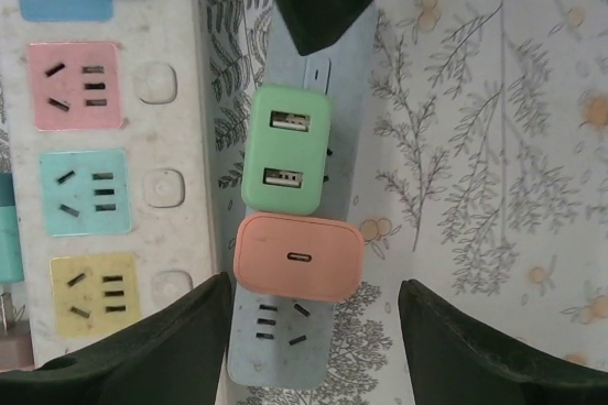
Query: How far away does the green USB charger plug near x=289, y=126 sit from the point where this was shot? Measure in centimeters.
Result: About 14 cm
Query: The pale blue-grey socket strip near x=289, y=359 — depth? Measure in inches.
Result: About 7 in
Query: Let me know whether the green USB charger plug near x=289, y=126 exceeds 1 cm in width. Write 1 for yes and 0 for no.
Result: 1
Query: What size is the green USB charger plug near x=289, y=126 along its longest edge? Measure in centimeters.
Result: About 4 cm
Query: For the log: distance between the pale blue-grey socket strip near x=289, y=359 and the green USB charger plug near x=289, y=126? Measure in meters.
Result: About 0.10 m
